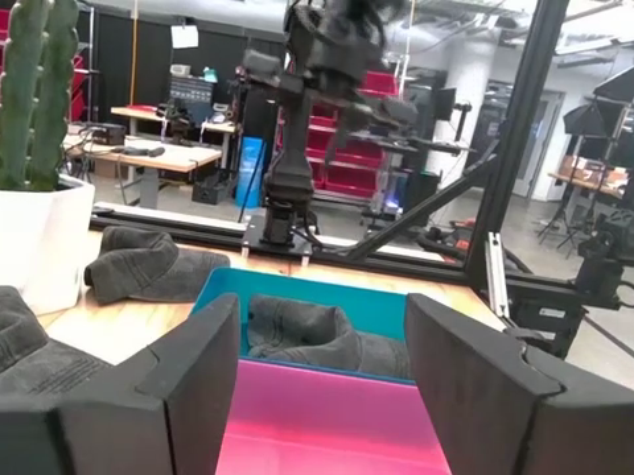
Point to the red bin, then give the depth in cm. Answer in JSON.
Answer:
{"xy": [336, 422], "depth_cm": 35.8}

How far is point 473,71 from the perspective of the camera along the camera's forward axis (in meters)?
4.382

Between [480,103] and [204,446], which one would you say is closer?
[204,446]

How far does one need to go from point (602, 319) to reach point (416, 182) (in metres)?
1.691

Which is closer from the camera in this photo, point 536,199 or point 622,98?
point 622,98

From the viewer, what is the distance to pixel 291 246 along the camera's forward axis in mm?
784

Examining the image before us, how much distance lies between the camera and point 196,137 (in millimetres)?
3353

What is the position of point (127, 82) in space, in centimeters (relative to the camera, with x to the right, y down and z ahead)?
(-179.2, -146.8, 391.4)

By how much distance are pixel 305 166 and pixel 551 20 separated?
0.456 metres

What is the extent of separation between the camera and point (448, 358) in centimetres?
8.5

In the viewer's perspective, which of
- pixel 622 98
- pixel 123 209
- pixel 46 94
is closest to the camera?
pixel 46 94

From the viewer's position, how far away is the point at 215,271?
499mm

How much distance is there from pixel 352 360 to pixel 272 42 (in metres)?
4.177

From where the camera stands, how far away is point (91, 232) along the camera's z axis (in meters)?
0.744

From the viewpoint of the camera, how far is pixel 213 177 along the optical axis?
9.390ft

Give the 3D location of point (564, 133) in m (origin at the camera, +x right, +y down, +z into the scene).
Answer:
(2.284, -0.961, 4.115)

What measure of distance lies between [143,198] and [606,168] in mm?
3807

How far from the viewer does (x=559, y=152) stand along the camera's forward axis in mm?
4257
